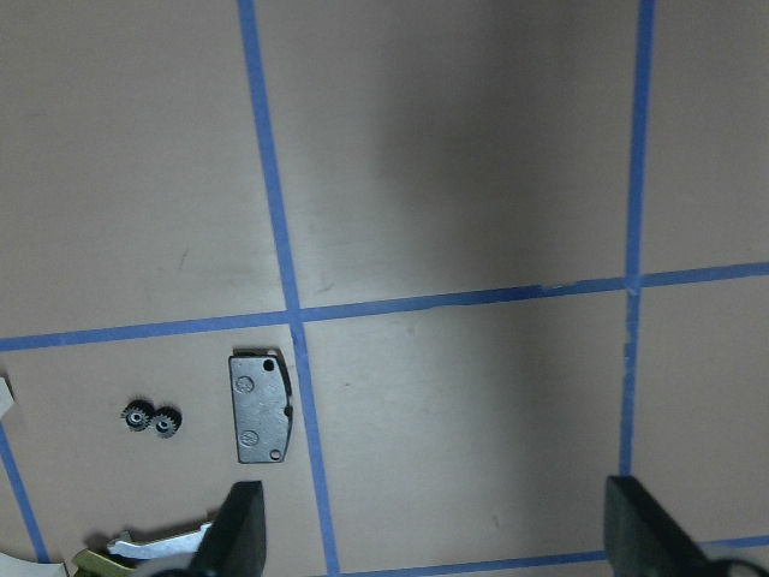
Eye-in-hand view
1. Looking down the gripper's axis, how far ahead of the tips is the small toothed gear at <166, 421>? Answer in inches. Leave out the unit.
9.7
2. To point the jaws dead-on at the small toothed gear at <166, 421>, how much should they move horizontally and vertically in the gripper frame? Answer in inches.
7.1 left / 2.7 down
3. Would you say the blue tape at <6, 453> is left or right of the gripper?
left
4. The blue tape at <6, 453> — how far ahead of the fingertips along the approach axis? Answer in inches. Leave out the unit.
10.3
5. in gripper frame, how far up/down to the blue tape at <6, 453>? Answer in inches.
4.0 down
